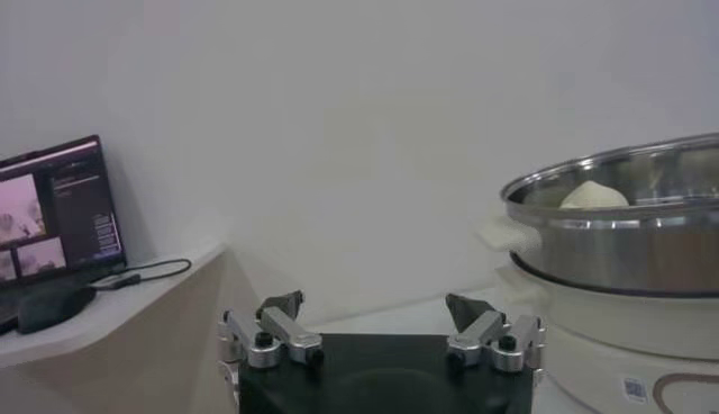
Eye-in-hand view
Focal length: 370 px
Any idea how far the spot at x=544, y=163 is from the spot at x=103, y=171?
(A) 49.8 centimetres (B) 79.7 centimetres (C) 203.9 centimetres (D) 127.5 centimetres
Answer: B
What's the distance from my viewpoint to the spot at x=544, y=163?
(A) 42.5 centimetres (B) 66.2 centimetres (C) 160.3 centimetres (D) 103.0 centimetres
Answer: B
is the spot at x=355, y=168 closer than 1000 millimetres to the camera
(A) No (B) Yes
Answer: B
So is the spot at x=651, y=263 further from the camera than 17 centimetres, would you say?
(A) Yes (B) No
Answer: A
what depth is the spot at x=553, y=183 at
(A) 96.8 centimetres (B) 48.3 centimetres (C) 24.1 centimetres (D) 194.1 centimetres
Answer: B
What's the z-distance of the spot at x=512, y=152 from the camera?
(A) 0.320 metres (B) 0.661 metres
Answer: B
